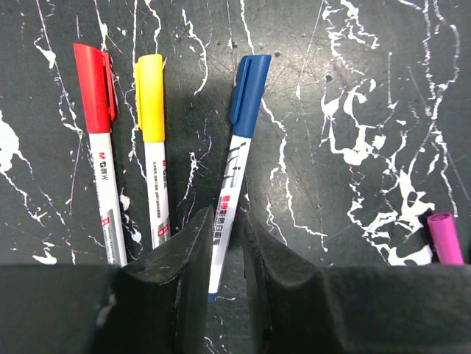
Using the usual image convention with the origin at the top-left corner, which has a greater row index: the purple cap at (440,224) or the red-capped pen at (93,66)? the purple cap
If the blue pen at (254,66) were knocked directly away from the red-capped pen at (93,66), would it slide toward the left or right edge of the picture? right
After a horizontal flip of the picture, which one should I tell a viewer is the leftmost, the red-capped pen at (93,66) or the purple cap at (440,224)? the purple cap
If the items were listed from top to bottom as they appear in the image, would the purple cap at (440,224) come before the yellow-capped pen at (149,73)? no
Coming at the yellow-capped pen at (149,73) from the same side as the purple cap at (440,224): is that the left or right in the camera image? right
